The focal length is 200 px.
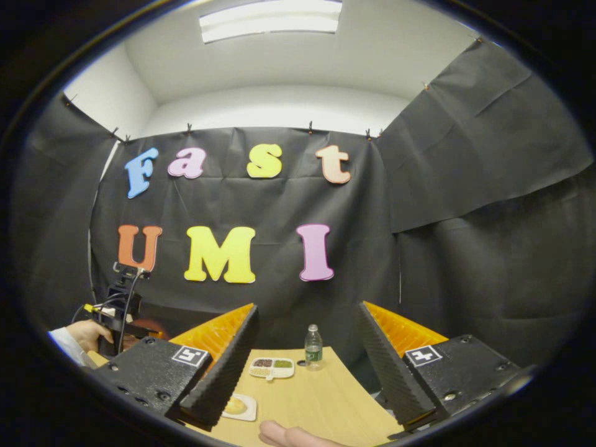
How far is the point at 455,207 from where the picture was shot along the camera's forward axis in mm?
569

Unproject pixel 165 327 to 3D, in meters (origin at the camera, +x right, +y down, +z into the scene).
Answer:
(-0.701, 0.606, 0.723)

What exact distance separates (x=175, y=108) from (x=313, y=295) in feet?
9.38

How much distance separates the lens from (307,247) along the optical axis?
3.142ft

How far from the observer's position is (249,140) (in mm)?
1147

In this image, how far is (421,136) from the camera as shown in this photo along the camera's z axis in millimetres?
741

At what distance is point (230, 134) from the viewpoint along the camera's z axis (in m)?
1.14

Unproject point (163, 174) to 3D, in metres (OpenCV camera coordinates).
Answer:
(-0.827, -0.346, 0.981)

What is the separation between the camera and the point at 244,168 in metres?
1.08

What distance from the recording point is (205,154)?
1.05 metres

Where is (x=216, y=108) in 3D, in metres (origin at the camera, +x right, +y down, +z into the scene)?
(-0.935, -1.468, 1.754)

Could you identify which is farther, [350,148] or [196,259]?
[350,148]

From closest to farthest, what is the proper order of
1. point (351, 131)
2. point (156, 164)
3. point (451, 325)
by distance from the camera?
point (451, 325) → point (156, 164) → point (351, 131)

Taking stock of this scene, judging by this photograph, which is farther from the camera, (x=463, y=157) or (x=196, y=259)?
(x=196, y=259)

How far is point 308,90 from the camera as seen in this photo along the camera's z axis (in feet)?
6.25

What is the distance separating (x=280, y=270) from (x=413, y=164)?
0.88 m

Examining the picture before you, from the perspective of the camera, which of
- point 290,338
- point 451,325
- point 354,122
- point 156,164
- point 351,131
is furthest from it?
point 354,122

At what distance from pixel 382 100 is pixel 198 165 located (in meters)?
2.41

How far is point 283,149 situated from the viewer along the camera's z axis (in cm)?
115.8

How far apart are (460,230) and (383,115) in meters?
1.98

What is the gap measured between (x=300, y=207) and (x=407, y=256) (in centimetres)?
61.6

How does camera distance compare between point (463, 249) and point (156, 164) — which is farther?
point (156, 164)

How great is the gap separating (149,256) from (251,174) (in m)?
0.77
